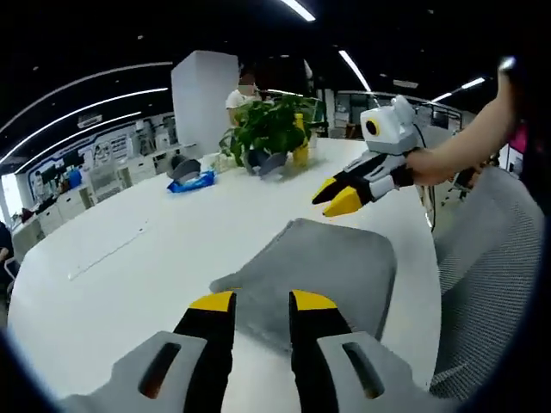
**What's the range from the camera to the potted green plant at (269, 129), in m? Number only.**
0.596

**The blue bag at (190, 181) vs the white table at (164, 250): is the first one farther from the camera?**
Yes.

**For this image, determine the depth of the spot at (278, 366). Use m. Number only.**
0.125

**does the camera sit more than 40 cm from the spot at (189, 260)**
No.

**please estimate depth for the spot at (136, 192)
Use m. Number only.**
0.662

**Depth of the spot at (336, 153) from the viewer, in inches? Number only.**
36.2

